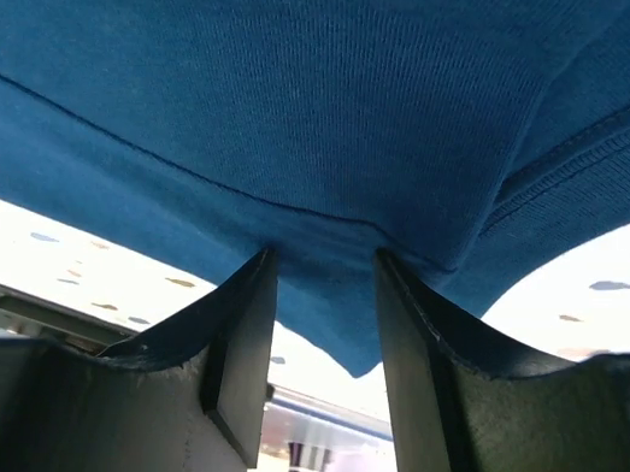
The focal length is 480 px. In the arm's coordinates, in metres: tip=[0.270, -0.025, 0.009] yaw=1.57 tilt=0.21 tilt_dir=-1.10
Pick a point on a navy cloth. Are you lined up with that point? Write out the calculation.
Navy cloth: pixel (459, 87)
Where the gripper would land: (324, 257)
Offset right in the image ≈ 0.025 m
Offset up in the image ≈ 0.074 m
Image right, in the arm's axes = (cos(yaw), sin(yaw)) = (cos(1.57), sin(1.57)) = (0.001, 1.000)
Image up, in the arm's axes = (-sin(yaw), cos(yaw)) = (-1.000, 0.001)
Move = offset right × image right + offset up × image up = 0.025 × (0.001, 1.000) + 0.074 × (-1.000, 0.001) = (-0.074, 0.025) m
New position = tip + move = (0.270, -0.025) + (-0.074, 0.025) = (0.196, 0.000) m
Length of the move = √((-0.074)² + 0.025²) = 0.078 m
Lined up (within 0.02 m)? 0.078 ≥ 0.02, so no
